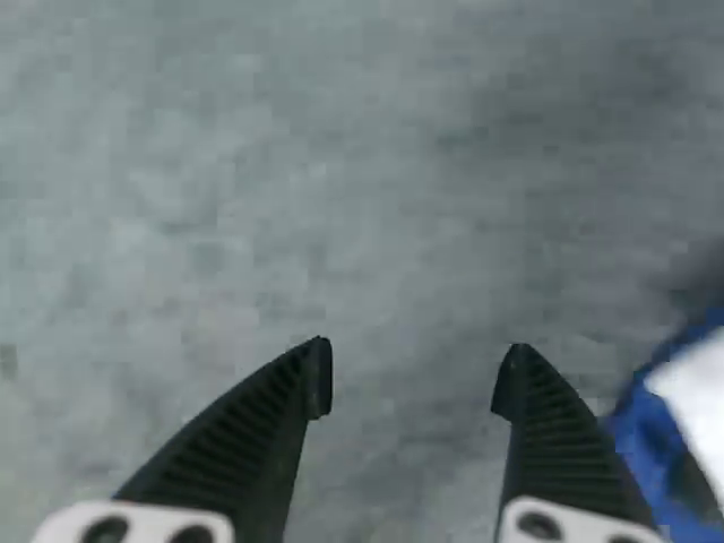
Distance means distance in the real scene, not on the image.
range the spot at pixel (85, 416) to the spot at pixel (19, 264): 7.6 cm
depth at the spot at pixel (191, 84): 18.9 cm
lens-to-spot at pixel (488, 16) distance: 18.2 cm
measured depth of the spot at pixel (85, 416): 23.7 cm
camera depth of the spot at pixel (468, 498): 25.1 cm
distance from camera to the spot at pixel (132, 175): 20.0 cm
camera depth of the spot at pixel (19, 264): 21.2 cm
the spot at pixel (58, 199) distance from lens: 20.4 cm
